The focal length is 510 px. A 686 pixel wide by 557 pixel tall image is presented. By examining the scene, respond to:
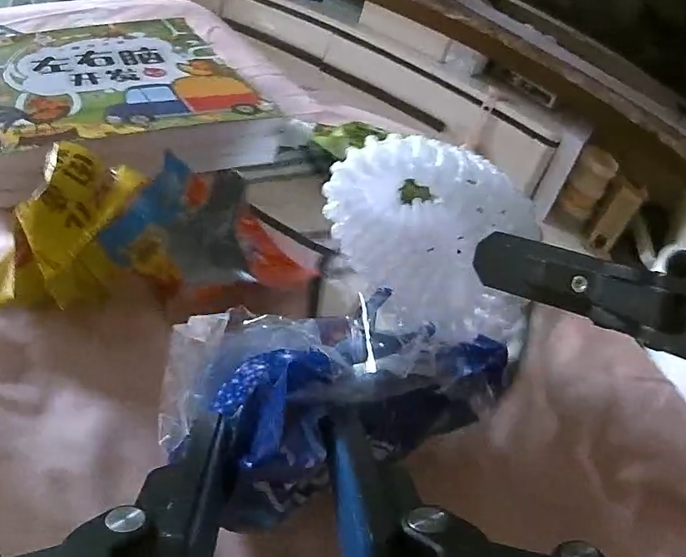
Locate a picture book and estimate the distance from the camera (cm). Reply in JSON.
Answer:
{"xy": [124, 99], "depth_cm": 24.4}

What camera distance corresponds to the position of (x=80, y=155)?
0.160m

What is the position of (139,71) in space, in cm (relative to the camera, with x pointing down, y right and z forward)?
(-12.6, -11.9, 27.5)

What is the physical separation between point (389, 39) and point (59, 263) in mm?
1155

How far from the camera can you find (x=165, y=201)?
0.177 meters

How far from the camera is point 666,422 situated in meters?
0.221

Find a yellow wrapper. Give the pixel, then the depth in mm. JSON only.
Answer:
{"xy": [65, 229], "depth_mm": 151}

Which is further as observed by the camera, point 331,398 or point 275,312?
point 275,312

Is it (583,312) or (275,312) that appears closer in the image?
(583,312)

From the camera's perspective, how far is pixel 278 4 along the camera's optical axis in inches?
47.04

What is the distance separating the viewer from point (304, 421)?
0.112 metres

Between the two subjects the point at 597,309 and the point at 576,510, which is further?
the point at 576,510

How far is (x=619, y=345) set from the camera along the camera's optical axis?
0.820 ft

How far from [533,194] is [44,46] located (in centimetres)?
103.6

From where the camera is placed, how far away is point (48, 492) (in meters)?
0.129

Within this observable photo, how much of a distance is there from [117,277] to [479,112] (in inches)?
40.06

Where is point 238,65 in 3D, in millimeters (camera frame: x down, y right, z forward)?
(-166, -77, 368)

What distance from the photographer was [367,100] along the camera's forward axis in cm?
119.7
